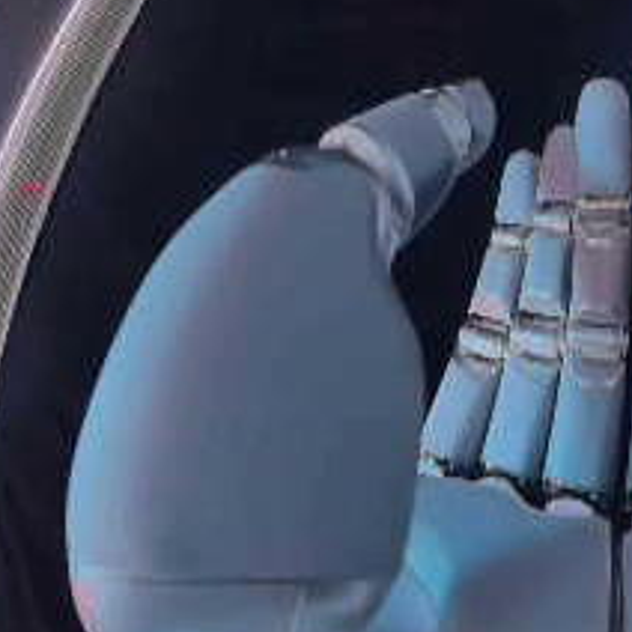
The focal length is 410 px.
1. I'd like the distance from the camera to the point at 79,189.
It's 135.0 cm away.
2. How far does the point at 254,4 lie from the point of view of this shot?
It's about 112.1 cm away.
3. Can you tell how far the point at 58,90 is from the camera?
Its depth is about 138.6 cm.
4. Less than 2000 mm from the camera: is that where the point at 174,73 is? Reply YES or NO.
YES
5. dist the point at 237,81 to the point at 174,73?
Around 32.6 cm.
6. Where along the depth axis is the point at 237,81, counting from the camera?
106.0 cm from the camera.
